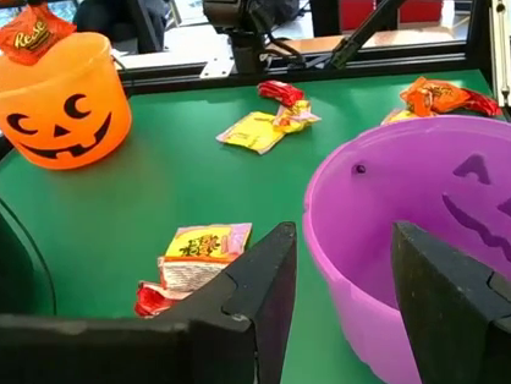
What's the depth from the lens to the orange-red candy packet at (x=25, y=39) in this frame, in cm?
Approx. 44.1 centimetres
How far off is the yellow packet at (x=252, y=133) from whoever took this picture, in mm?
Approx. 536 millimetres
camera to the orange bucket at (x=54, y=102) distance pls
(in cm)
Approx. 45.7 centimetres
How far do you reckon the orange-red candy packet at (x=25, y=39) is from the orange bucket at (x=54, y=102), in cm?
Approx. 7.3 centimetres
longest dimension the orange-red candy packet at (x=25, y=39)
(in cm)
Approx. 7.0 centimetres
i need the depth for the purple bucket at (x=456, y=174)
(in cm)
Approx. 31.4 centimetres
